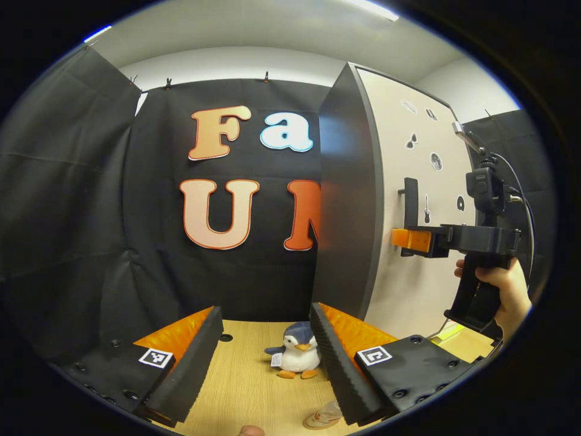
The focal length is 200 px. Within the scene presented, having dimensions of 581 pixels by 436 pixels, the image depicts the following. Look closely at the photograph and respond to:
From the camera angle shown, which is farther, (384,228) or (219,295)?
(219,295)

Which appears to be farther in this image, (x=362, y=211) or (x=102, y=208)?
(x=102, y=208)

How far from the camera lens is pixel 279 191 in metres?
0.716

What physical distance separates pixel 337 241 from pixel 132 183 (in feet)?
2.677

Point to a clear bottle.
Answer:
(323, 415)

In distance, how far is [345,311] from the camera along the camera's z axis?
378 millimetres

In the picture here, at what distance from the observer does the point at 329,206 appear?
55.4 cm

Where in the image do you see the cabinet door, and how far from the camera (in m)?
[411,284], 0.321 m

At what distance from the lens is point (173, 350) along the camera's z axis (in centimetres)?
6.6

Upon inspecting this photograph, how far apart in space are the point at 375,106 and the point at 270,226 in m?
0.559

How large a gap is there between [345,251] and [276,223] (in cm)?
33.8

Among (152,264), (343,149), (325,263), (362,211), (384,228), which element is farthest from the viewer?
(152,264)

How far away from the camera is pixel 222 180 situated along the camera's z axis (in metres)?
0.693

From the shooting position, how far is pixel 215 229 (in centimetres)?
69.3

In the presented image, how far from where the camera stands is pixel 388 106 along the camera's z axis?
1.006 feet

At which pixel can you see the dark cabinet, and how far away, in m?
[347,199], 0.438 m

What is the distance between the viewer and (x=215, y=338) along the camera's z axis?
10.9 cm

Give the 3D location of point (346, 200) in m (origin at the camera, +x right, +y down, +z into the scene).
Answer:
(0.133, -0.047, 0.442)

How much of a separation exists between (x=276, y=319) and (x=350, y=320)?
0.751 m

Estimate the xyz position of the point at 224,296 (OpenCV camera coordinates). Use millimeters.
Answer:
(-265, 375, 713)

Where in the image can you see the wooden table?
(246, 388)

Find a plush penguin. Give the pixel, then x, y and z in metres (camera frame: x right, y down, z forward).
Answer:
(296, 355), at (0.033, 0.419, 0.398)
